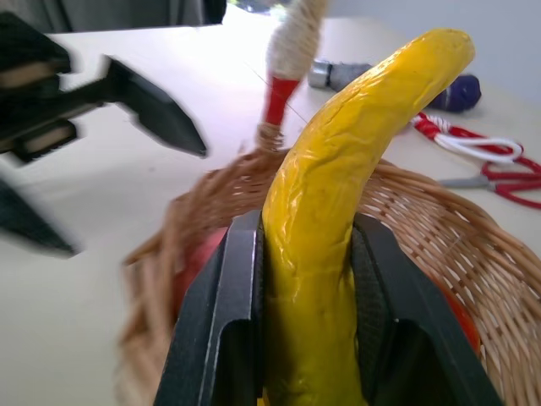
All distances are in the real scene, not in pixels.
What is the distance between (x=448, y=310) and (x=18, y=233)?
0.14 metres

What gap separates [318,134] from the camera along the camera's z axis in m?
0.09

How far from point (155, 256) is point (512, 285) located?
0.19 metres

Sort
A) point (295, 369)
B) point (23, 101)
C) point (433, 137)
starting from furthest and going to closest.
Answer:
point (433, 137) → point (23, 101) → point (295, 369)

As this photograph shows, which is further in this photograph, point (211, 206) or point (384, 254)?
point (211, 206)

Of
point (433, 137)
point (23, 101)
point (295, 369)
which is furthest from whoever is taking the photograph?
point (433, 137)

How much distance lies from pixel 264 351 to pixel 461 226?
194 millimetres

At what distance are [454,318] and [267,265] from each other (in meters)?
0.04

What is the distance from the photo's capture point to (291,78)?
0.506 feet

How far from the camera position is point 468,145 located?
411 millimetres

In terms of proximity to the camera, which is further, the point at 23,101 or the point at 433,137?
the point at 433,137

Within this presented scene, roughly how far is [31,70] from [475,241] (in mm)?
254

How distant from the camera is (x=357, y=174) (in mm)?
82

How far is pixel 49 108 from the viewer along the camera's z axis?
160mm

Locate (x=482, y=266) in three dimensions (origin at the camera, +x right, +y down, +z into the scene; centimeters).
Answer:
(13.1, 3.9, 20.4)

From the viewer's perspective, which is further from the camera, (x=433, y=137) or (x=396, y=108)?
(x=433, y=137)

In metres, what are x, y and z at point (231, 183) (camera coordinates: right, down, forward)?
(-0.020, -0.010, 0.191)

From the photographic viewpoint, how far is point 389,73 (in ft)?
0.29

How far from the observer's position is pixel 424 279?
0.07 meters

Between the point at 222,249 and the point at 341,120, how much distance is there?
44mm

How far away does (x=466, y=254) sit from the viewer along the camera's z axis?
21.2 cm

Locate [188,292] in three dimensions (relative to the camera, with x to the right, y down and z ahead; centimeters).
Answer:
(-1.5, 1.7, 6.4)

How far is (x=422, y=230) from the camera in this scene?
230mm
